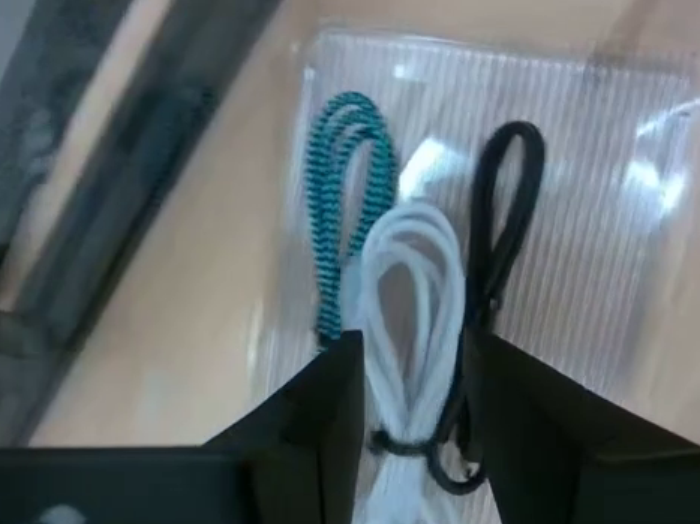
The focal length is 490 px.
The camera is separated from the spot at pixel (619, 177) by 14 cm.
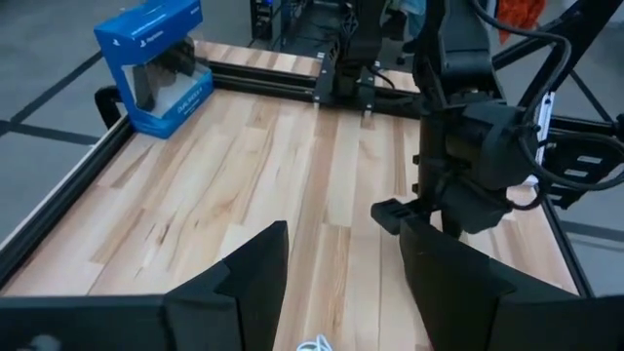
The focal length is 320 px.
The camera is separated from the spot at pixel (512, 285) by 6 cm.
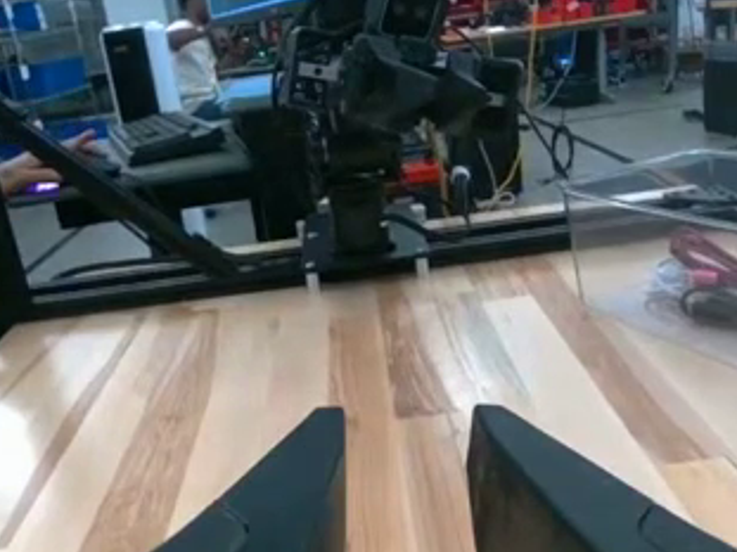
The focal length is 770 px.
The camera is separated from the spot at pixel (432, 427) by 47 cm.
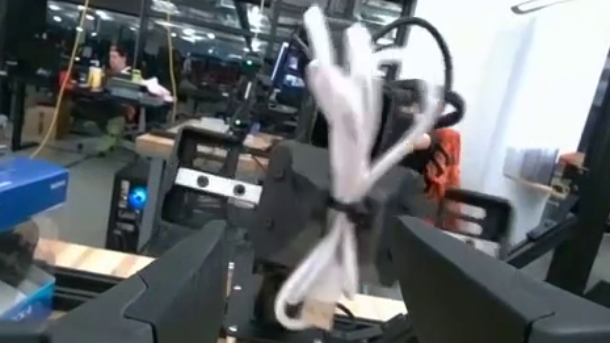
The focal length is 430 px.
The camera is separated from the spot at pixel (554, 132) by 363 cm.
